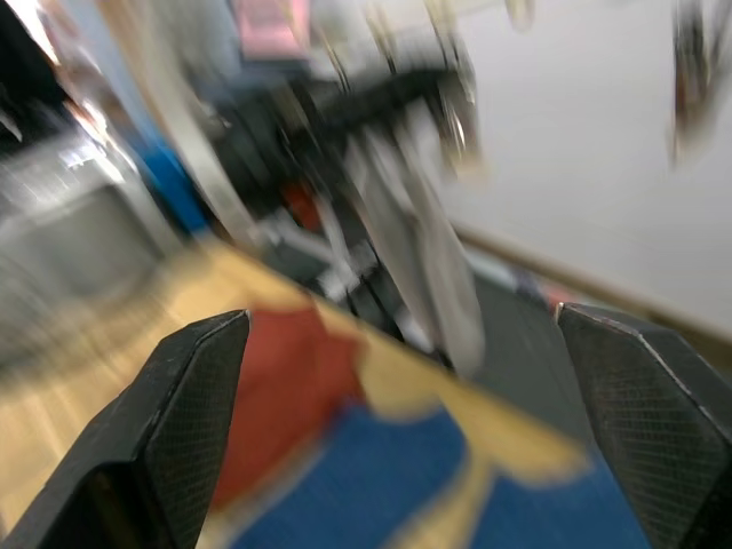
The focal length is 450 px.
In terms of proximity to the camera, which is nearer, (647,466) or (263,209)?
(647,466)

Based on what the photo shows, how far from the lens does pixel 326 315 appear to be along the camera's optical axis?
42.3 cm

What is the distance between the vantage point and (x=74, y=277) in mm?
171

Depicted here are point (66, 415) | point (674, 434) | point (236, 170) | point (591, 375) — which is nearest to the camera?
point (674, 434)

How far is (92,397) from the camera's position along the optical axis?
0.402m

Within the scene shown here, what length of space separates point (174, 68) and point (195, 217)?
0.056 metres

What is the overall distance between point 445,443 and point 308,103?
0.230 meters

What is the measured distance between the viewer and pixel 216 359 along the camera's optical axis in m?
0.082

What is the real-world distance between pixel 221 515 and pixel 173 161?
242mm

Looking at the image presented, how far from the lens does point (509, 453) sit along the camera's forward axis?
0.288 metres

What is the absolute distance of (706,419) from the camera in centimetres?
6.0

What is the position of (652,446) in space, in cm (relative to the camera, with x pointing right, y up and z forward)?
(4.6, -2.8, 7.1)

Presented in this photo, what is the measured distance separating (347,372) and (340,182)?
20.9 cm

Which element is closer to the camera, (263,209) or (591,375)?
(591,375)

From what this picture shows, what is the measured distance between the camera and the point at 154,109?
0.156m

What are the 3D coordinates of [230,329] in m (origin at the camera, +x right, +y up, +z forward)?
(-0.028, -0.012, 0.090)

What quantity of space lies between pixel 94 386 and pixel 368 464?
0.922ft

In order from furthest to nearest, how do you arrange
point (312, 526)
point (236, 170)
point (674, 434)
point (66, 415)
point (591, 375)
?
point (66, 415) → point (312, 526) → point (236, 170) → point (591, 375) → point (674, 434)

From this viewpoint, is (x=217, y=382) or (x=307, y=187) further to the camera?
(x=307, y=187)

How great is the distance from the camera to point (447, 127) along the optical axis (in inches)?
7.00

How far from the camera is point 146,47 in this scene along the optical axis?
14.8 cm

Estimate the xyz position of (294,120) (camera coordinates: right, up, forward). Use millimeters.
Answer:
(-27, 57, 168)
